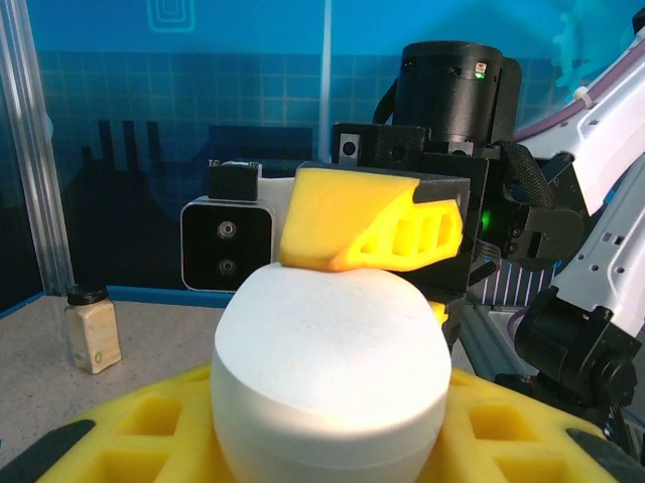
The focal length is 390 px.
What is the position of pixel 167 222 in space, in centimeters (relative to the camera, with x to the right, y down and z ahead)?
(-27.9, -3.3, 70.7)

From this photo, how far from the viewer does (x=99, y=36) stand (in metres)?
0.622

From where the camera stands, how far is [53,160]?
0.686m

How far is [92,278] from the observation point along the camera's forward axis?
75.4 cm

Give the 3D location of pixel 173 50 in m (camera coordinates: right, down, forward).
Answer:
(-0.236, -0.302, 0.618)

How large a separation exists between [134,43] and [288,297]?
0.700 m

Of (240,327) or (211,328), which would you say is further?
(211,328)

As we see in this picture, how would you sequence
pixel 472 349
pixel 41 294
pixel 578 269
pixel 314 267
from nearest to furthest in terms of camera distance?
pixel 314 267, pixel 578 269, pixel 472 349, pixel 41 294

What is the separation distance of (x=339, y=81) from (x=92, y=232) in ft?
1.722

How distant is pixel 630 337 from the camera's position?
0.320 metres

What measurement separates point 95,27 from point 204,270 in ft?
2.105

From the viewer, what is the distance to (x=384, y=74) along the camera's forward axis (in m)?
0.602

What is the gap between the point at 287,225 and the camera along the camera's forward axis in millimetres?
95

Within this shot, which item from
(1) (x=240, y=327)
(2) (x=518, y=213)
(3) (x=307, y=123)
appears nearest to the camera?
(1) (x=240, y=327)

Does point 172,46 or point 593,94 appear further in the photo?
point 172,46

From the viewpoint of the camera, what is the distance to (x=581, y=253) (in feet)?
1.150

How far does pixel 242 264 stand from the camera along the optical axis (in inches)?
7.12

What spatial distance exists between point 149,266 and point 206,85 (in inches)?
13.62

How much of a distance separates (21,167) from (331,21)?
569 mm

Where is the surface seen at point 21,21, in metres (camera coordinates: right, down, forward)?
(-0.475, -0.347, 0.615)

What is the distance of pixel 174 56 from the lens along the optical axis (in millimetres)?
621

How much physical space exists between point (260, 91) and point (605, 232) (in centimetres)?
50.6

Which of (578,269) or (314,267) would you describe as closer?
(314,267)
